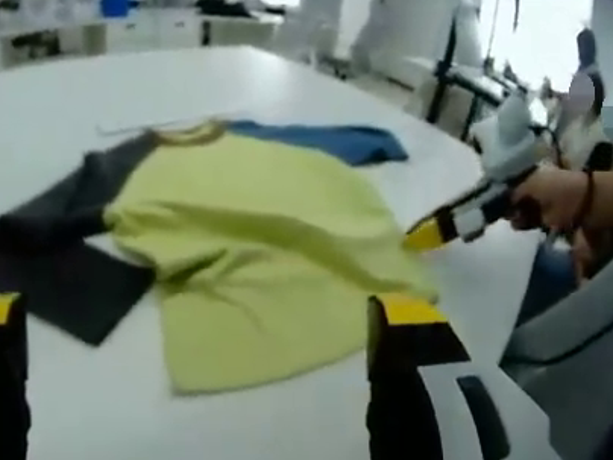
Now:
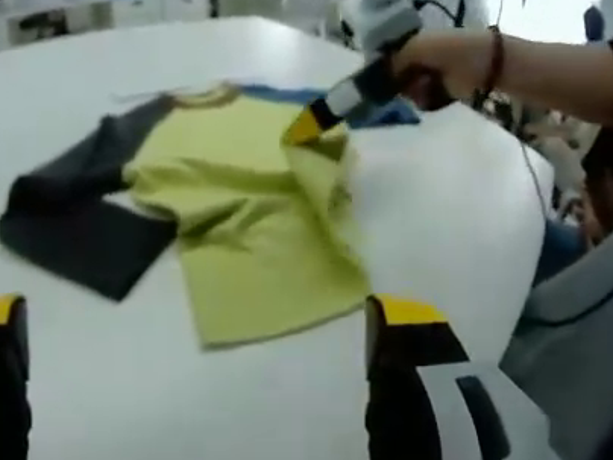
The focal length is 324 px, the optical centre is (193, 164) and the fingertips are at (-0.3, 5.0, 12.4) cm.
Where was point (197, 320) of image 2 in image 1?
[172, 369]
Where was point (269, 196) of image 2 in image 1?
[250, 244]
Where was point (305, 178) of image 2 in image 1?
[288, 226]
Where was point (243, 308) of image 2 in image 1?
[220, 358]
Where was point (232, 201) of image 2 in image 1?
[214, 248]
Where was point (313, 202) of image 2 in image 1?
[294, 251]
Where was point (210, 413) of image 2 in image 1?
[185, 457]
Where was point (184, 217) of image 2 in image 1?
[164, 265]
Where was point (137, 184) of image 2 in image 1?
[118, 227]
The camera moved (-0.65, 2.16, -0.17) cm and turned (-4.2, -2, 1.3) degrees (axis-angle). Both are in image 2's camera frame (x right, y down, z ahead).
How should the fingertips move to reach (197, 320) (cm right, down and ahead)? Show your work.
Same point in image 1: (172, 369)
Lens distortion: too large to triangulate
Depth by eye: about 20.5 cm
Right of the camera: about 0.2 cm
Down from the camera: about 10.8 cm
From the fingertips = (right, down, depth) - fingertips = (0.2, 10.8, 20.5) - (-0.3, 5.0, 12.4) = (0.5, 5.8, 8.1) cm
Between the fingers? no
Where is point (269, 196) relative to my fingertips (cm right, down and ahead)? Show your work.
Same point in image 1: (250, 244)
Lens distortion: too large to triangulate
Depth by eye: about 30.4 cm
Right of the camera = (x - centre x) * depth / focal length = (269 - 193) * 30.4 / 324 = 7.1 cm
Down from the camera = (y - centre y) * depth / focal length = (196 - 164) * 30.4 / 324 = 3.0 cm
From the fingertips = (right, down, depth) - fingertips = (7.1, 3.0, 30.4) - (-0.3, 5.0, 12.4) = (7.4, -2.0, 18.0) cm
Between the fingers? no
